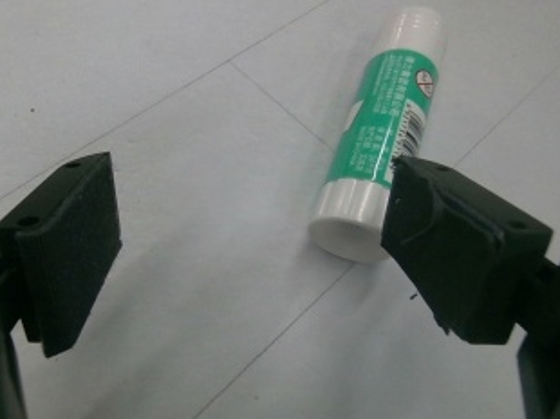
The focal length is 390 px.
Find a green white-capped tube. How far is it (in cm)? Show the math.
Location: (382, 138)
Endpoints: (347, 121), (420, 143)
Size in pixels = sqrt((420 - 347)^2 + (143 - 121)^2) = 76 px
Physical size ≈ 2.2 cm
Depth = focal length * physical size / size in pixels = 390 * 2.2 / 76 = 11.3 cm
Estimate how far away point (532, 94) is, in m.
0.16
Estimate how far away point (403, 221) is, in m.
0.09
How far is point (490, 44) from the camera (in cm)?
17.1
